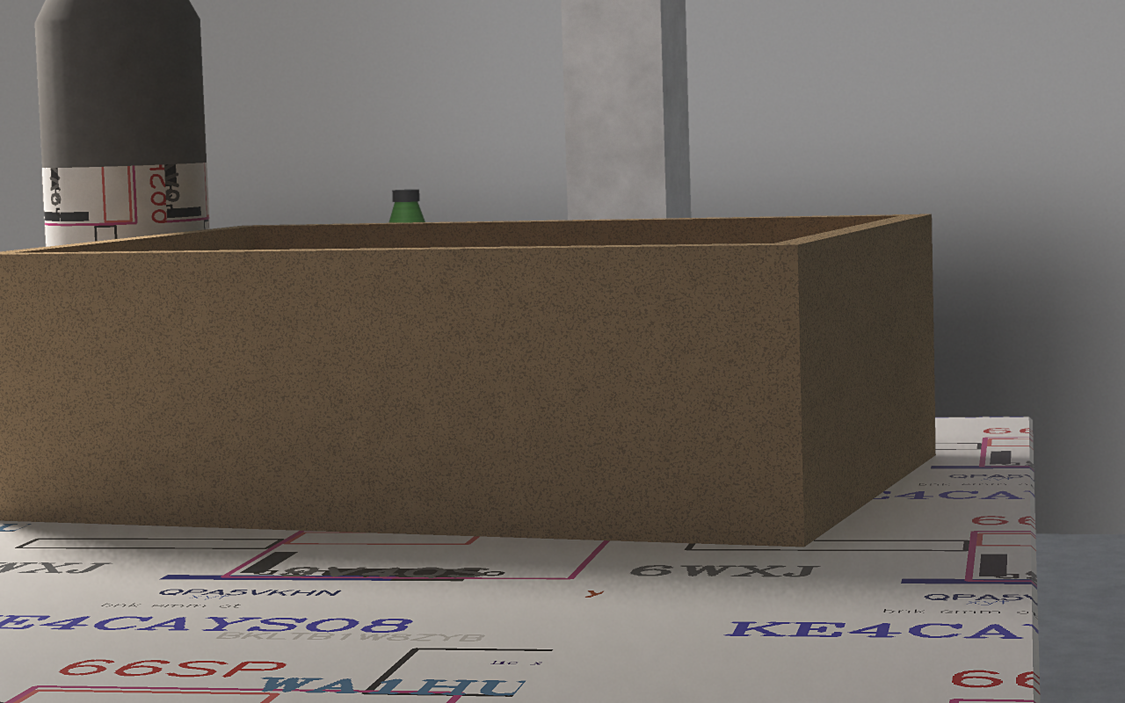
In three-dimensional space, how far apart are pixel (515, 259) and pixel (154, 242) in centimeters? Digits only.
28.5
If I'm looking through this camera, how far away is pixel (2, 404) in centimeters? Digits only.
107.4
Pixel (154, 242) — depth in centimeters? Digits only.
119.8
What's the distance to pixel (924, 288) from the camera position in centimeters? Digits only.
116.6
